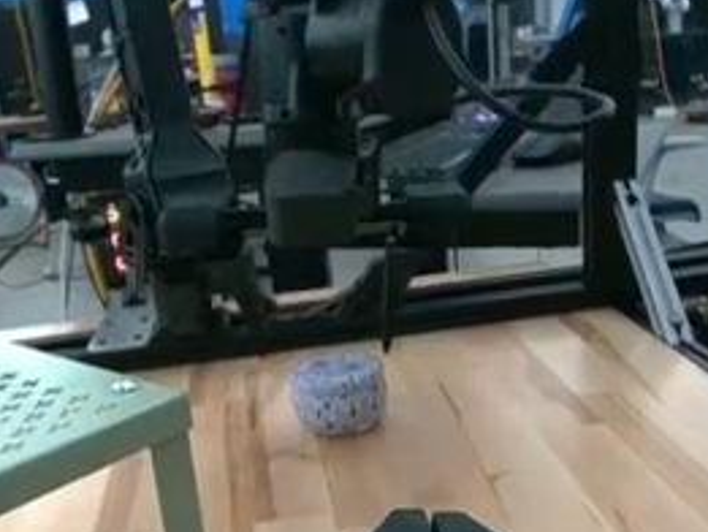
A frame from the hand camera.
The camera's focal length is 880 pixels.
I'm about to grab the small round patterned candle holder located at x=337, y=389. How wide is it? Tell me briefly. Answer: The small round patterned candle holder located at x=337, y=389 is approximately 6.0 cm in width.
